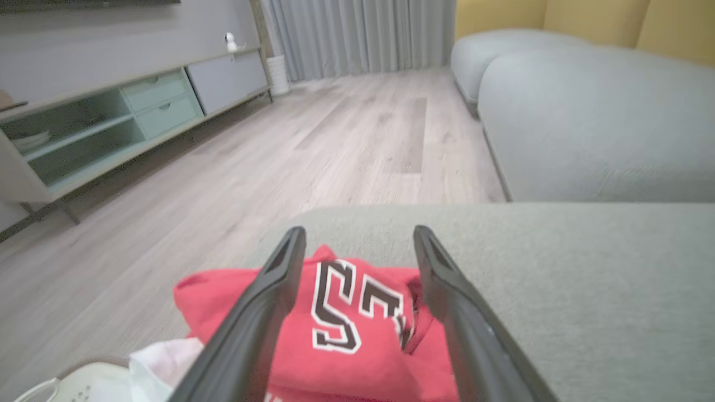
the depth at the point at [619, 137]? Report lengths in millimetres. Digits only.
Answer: 422
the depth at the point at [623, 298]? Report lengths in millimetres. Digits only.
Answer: 171
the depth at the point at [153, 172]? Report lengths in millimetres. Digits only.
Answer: 1564
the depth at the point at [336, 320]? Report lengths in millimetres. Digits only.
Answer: 132
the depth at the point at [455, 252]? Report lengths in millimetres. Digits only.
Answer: 233
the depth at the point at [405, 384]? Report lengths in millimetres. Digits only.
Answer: 99
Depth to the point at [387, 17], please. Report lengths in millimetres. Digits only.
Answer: 2948
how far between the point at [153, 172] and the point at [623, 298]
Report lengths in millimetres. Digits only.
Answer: 1976
